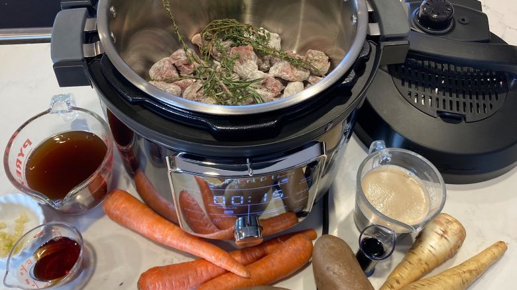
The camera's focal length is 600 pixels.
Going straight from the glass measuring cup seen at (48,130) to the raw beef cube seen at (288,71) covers 11.1 inches.
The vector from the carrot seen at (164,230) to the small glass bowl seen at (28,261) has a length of 5.4 inches.
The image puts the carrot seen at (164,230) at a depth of 25.0 inches.
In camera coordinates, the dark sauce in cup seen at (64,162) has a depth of 25.4 inches.
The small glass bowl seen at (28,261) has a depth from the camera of 23.6 inches.
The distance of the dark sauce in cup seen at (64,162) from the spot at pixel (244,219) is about 8.6 inches.
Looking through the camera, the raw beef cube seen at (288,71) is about 23.8 inches away.
